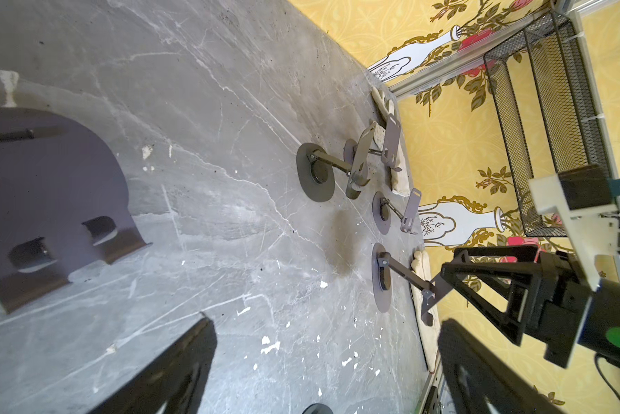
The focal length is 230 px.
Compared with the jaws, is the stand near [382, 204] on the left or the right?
Right
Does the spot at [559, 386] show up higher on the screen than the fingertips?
No
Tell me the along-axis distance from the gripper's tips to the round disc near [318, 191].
Roughly 24 cm
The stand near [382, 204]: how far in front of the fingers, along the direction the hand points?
Roughly 37 cm
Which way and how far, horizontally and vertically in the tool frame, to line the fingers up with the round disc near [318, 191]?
Left by 1 cm and down by 5 cm
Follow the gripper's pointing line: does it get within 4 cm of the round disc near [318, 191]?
No
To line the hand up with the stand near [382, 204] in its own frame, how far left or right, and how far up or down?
Right by 13 cm and down by 14 cm
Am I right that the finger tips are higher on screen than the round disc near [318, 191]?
No
